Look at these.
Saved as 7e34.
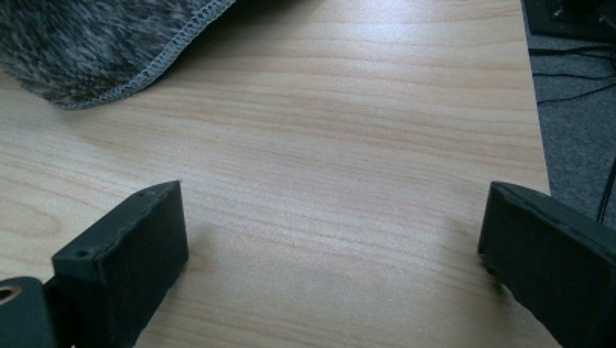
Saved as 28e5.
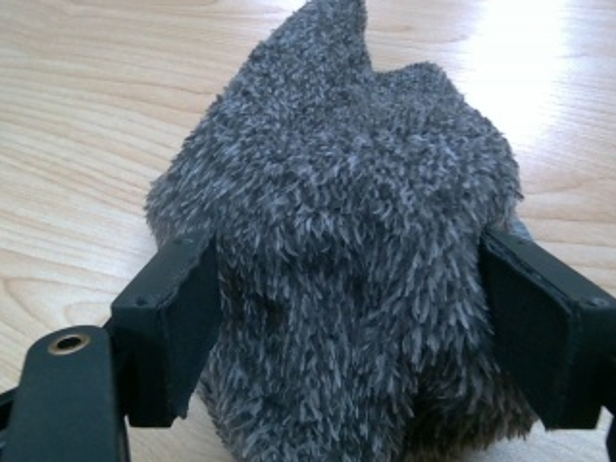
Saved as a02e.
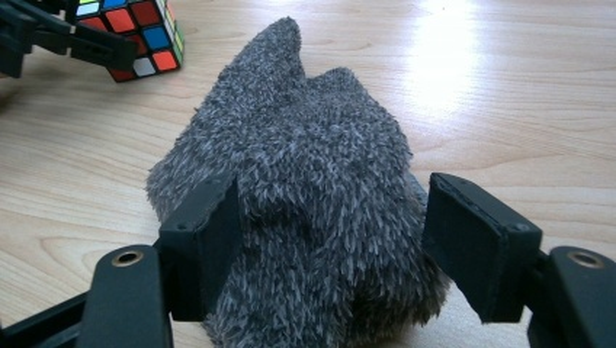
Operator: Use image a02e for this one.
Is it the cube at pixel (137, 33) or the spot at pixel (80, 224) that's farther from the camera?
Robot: Farther: the cube at pixel (137, 33)
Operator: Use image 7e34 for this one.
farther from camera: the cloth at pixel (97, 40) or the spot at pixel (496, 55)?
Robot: Looks like the spot at pixel (496, 55).
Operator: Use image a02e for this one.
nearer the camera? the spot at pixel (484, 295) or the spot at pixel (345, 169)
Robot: the spot at pixel (484, 295)
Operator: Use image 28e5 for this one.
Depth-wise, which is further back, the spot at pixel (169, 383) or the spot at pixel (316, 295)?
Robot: The spot at pixel (316, 295) is more distant.
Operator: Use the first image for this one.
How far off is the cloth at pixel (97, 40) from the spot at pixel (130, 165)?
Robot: Around 46 millimeters, point to point.
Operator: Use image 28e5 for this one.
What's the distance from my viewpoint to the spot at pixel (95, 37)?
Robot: 272 millimeters or so.
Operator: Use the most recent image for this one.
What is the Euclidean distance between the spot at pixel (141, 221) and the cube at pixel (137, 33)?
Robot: Estimated: 147 millimeters.
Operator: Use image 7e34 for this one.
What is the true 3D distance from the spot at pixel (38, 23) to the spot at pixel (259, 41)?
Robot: Looks like 75 millimeters.
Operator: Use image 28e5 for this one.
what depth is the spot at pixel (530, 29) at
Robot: Looks like 249 millimeters.
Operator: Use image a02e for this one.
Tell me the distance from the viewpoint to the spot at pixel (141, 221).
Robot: About 174 millimeters from the camera.
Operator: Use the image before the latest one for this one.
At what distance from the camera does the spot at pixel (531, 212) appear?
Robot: 171 millimeters, roughly.
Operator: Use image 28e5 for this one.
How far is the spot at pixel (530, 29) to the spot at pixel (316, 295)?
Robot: Straight line: 247 millimeters.
